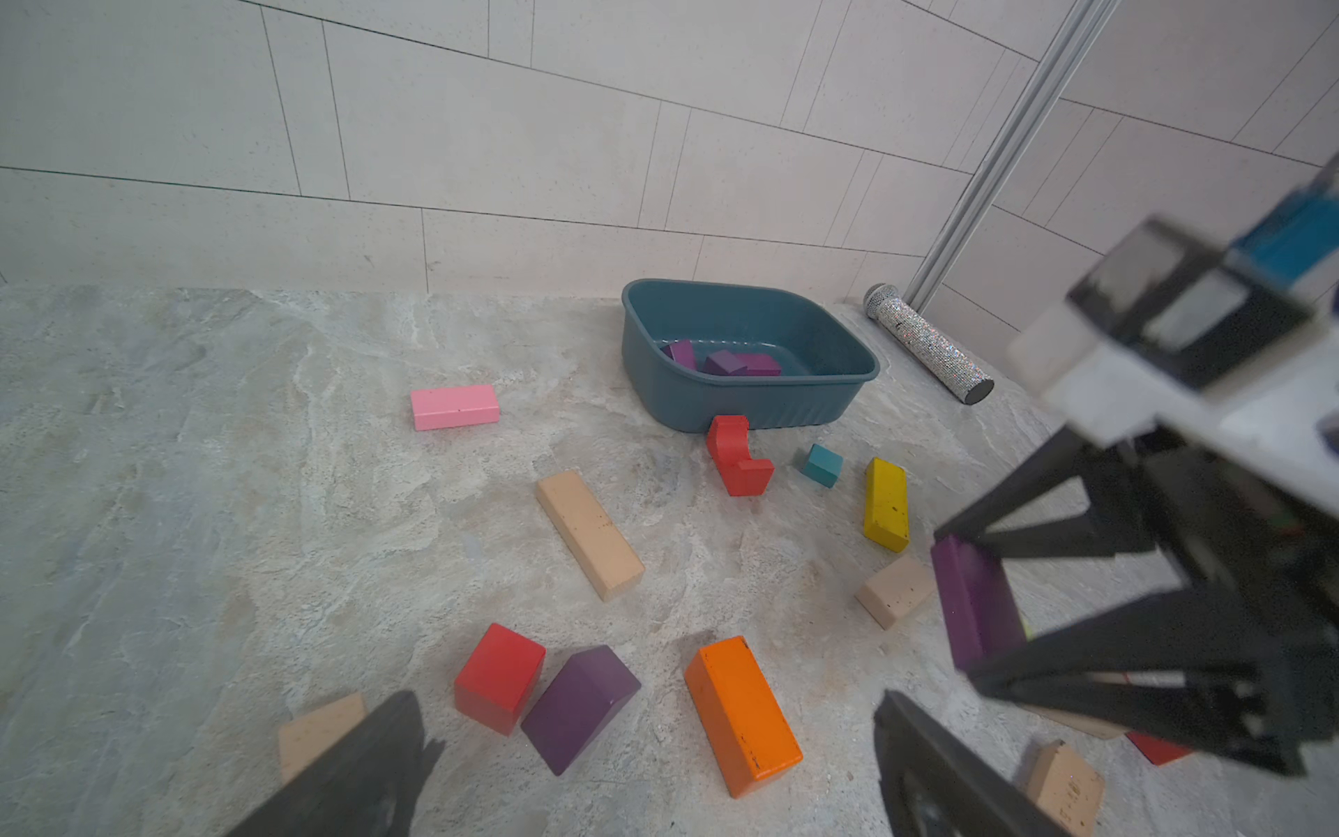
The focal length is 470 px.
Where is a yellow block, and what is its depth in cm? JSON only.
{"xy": [886, 478], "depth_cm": 40.6}
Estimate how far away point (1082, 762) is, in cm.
26.3
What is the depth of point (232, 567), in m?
0.24
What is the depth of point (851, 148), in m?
0.60
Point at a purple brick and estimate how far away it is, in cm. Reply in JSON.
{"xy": [593, 687], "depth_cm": 21.7}
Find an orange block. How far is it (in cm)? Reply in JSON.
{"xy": [750, 736], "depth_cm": 21.9}
